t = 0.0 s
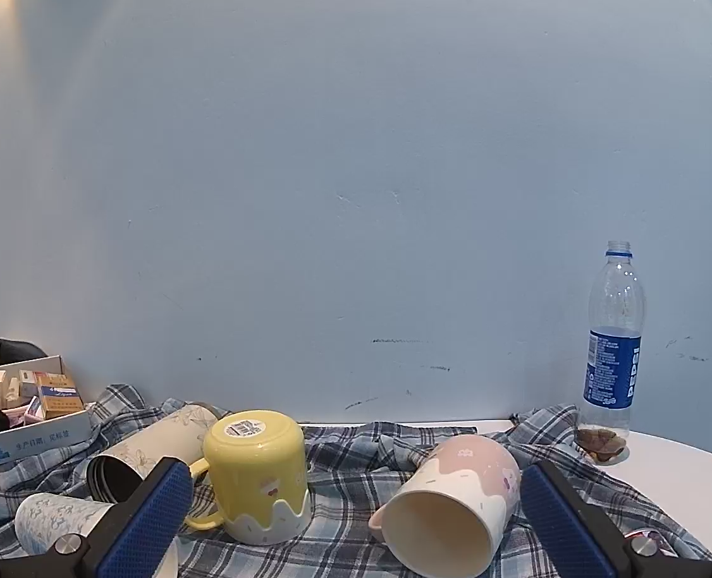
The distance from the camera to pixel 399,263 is 47.2 cm.
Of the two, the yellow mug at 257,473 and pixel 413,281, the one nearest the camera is the yellow mug at 257,473.
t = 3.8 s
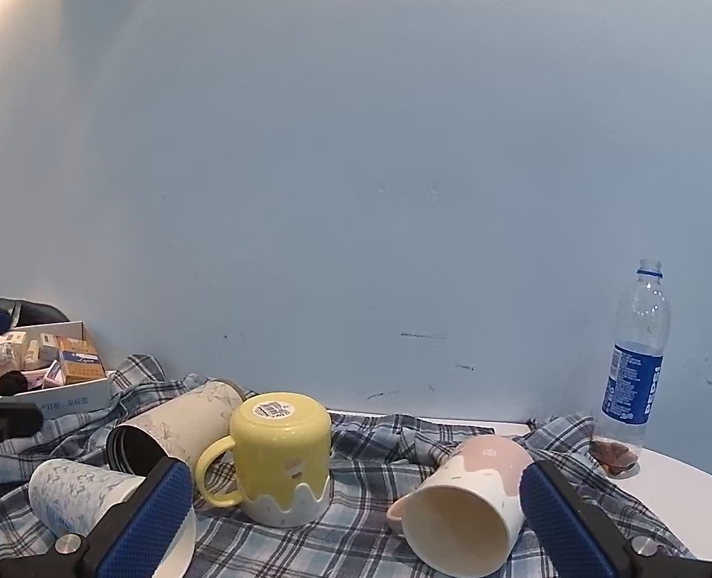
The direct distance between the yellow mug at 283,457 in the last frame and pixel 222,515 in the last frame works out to 8.8 cm.
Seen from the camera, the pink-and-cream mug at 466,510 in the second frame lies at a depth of 21.4 cm.
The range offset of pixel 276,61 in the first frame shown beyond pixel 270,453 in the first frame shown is 19.2 cm.
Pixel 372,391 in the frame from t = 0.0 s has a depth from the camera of 49.1 cm.
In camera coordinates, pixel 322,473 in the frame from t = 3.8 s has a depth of 28.6 cm.
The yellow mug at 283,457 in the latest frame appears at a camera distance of 26.3 cm.
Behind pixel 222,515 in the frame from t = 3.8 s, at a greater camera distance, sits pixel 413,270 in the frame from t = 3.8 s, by 20.4 cm.
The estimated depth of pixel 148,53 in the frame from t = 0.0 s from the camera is 46.1 cm.
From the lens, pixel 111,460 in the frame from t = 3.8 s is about 27.4 cm away.
